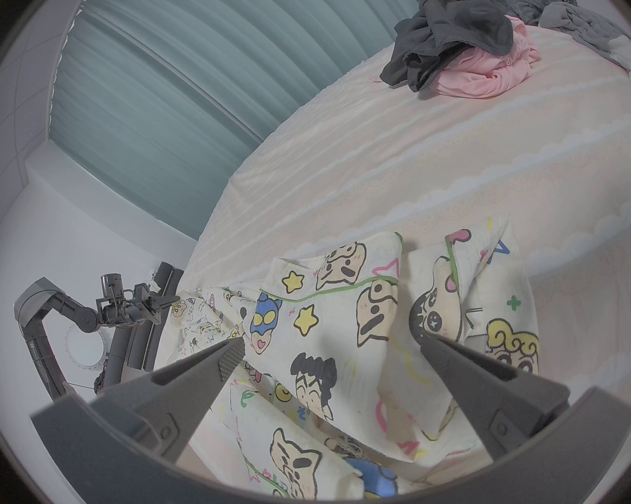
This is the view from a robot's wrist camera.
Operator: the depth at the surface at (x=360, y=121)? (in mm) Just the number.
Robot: 301
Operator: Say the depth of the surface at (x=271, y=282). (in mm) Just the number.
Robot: 191
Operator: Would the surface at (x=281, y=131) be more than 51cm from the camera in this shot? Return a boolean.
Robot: true
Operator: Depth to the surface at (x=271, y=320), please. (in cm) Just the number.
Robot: 16.9
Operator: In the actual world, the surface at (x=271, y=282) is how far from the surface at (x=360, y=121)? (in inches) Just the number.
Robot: 12.7
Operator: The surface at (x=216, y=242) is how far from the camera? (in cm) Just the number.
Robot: 60.6
